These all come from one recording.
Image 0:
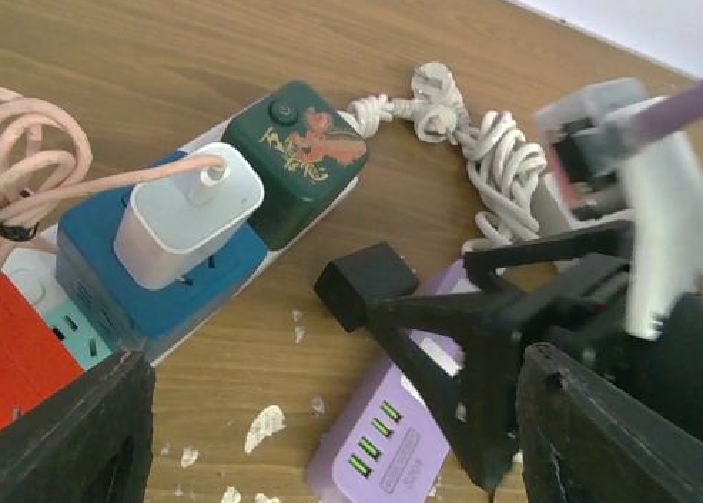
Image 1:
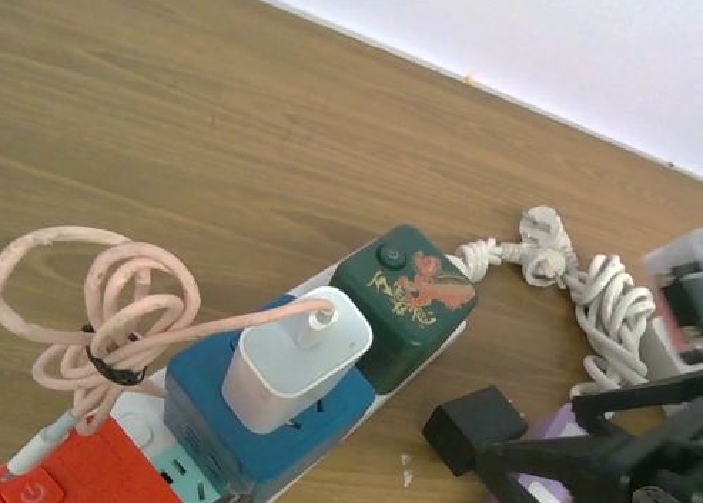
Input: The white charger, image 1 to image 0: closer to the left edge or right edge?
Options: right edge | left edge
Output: left edge
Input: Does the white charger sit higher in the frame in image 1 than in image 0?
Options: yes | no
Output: no
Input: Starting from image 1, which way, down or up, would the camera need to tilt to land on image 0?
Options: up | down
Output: down
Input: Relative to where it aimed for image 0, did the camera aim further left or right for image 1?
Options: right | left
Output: left
